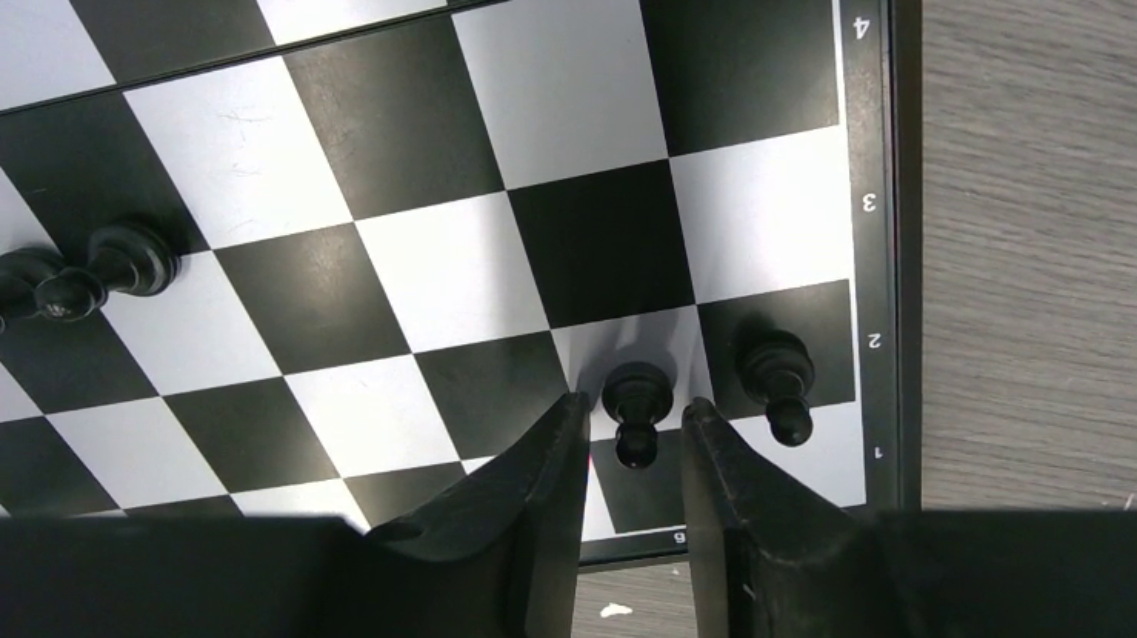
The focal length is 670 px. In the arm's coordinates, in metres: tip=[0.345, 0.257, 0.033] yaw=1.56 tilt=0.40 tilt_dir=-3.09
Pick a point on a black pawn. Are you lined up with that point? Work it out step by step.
Black pawn: pixel (636, 389)
Spot straight below the gripper: (630, 408)
Offset right in the picture: about 0.002 m
Offset up in the picture: about 0.007 m
Picture right, in the arm's axes = (cos(yaw), sin(yaw)) = (cos(1.56), sin(1.56)) = (0.011, 1.000)
Picture up, in the arm's axes = (-sin(yaw), cos(yaw)) = (-1.000, 0.011)
Move = offset right * picture right + offset up * picture up = 0.002 * (0.011, 1.000) + 0.007 * (-1.000, 0.011) = (-0.007, 0.002) m
Target = tip + move = (0.345, 0.257) + (-0.007, 0.002) = (0.338, 0.259) m
Length of the move = sqrt((-0.007)^2 + 0.002^2) = 0.007 m
Lined up (within 0.02 m)? 0.007 < 0.02, so yes
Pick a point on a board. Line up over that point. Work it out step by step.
Board: pixel (496, 169)
Spot straight below the gripper: (630, 408)
Offset right in the picture: about -0.025 m
Offset up in the picture: about 0.053 m
Picture right, in the arm's axes = (cos(yaw), sin(yaw)) = (cos(1.56), sin(1.56)) = (0.011, 1.000)
Picture up, in the arm's axes = (-sin(yaw), cos(yaw)) = (-1.000, 0.011)
Move = offset right * picture right + offset up * picture up = -0.025 * (0.011, 1.000) + 0.053 * (-1.000, 0.011) = (-0.053, -0.024) m
Target = tip + move = (0.345, 0.257) + (-0.053, -0.024) = (0.292, 0.233) m
Length of the move = sqrt((-0.053)^2 + (-0.024)^2) = 0.058 m
Lined up before moving (within 0.02 m)? 0.058 >= 0.02, so no
